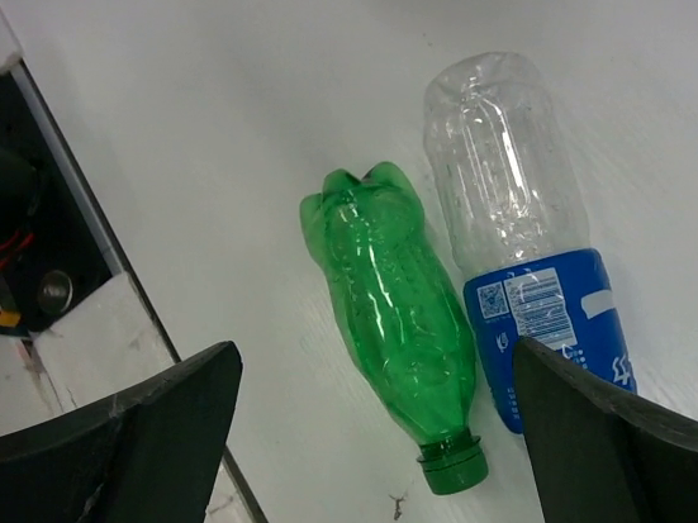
Question: If this photo were turned upside down, would the white-capped bottle at (537, 281) show up to the right or left of the green bottle at (406, 331)?
Answer: Left.

Question: In image terms, which way, left or right, should the gripper shift to go from the white-capped bottle at (537, 281) over to the green bottle at (406, 331)?
Answer: Left.

